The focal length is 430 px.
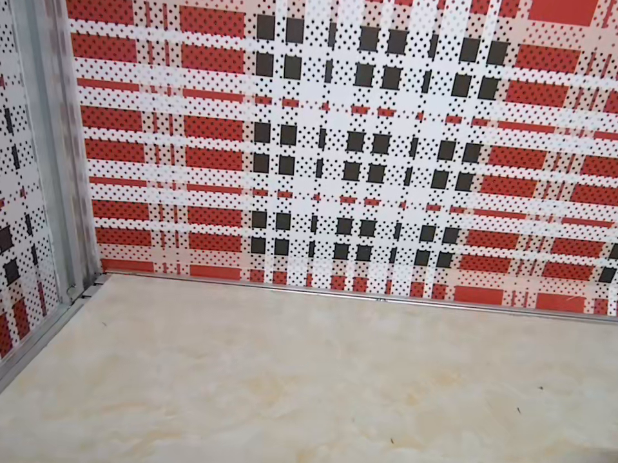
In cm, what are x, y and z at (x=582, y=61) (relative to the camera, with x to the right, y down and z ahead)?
(29.7, -17.0, 48.8)

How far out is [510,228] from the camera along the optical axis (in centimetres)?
55.6

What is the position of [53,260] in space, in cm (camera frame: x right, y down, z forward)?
(-30.2, 3.4, 50.8)

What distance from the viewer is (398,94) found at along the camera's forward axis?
50.5 cm

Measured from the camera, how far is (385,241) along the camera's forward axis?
569mm

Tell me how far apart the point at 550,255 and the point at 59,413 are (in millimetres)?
574

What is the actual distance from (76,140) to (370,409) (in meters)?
0.440

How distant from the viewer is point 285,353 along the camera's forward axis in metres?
0.421

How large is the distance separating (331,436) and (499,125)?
381mm

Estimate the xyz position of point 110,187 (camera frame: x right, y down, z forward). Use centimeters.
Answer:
(-24.9, -4.9, 54.9)

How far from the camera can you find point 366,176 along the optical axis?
0.540 m

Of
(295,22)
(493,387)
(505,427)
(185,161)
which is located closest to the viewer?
(505,427)

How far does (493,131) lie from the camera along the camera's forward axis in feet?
1.695

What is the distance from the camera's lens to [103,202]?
1.822 ft

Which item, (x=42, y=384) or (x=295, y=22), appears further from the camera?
(x=295, y=22)

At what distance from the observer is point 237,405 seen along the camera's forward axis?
35.1 cm

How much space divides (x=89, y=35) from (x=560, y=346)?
60.2 cm

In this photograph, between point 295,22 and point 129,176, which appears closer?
point 295,22

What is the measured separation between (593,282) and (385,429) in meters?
0.407

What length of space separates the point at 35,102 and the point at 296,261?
1.113ft

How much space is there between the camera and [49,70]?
477mm

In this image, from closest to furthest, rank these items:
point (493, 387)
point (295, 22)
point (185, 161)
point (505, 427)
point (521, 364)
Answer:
point (505, 427) → point (493, 387) → point (521, 364) → point (295, 22) → point (185, 161)

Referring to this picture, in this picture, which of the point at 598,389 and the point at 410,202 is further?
the point at 410,202
